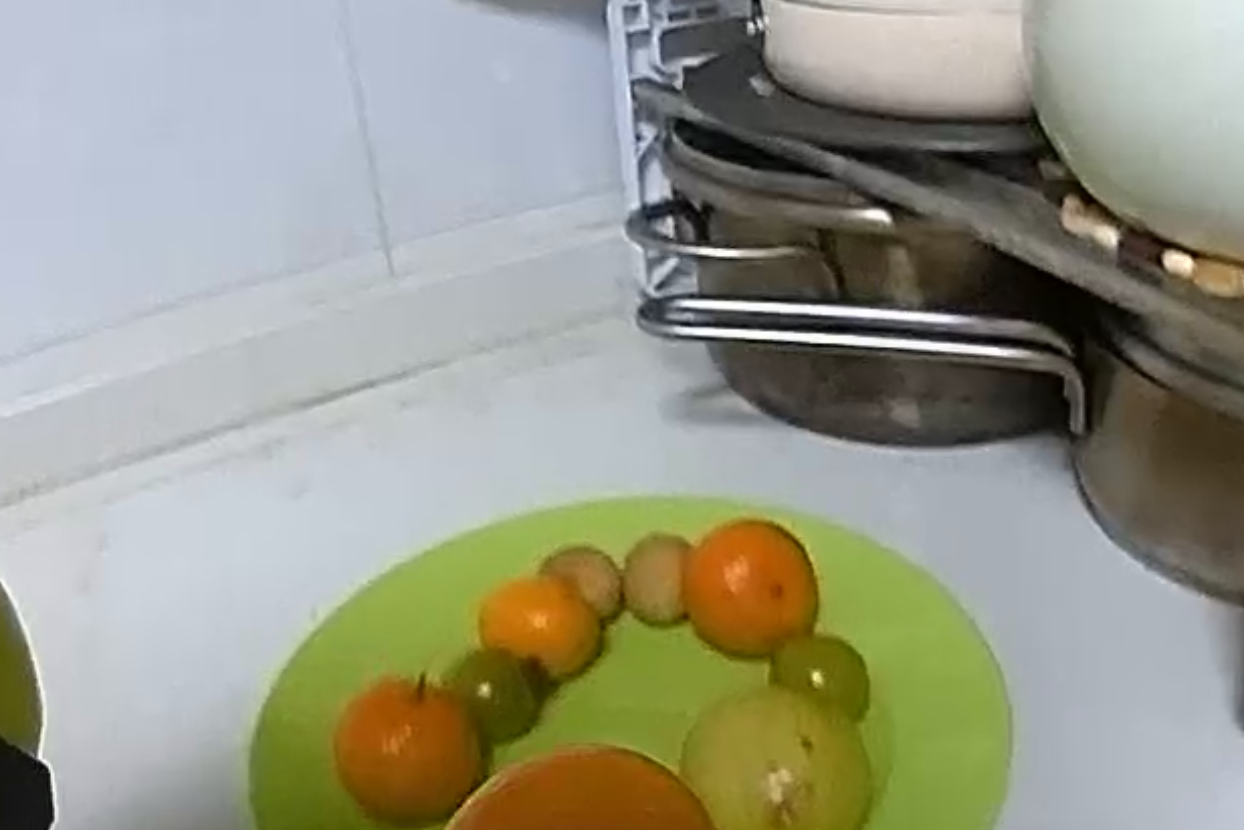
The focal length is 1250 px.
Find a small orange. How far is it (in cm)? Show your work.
Pixel: (748, 574)
Edge pixels: (685, 587), (816, 587)
Size in the image = 816 − 685 = 131 px
Real size ≈ 4.0 cm
Distance from the camera = focal length × real size ÷ size in the image = 1250 × 4.0 ÷ 131 = 38.2 cm
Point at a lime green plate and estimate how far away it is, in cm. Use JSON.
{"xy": [938, 721], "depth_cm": 34.3}
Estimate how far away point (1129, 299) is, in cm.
31.9
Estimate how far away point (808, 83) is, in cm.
45.0
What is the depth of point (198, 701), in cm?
41.0
